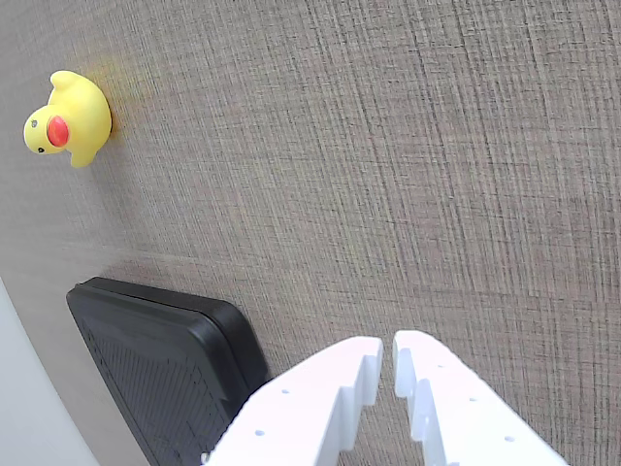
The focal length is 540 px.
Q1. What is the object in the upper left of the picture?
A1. A yellow toy duck.

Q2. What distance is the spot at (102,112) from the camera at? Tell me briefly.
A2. Somewhere near 17.6 cm.

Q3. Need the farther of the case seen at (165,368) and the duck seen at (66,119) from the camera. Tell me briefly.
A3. The case is deeper.

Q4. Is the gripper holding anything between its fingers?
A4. No, nothing is held.

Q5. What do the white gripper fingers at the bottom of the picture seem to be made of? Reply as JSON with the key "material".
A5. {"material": "plastic"}

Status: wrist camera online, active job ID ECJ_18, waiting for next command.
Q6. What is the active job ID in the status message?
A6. The active job ID is ECJ_18.

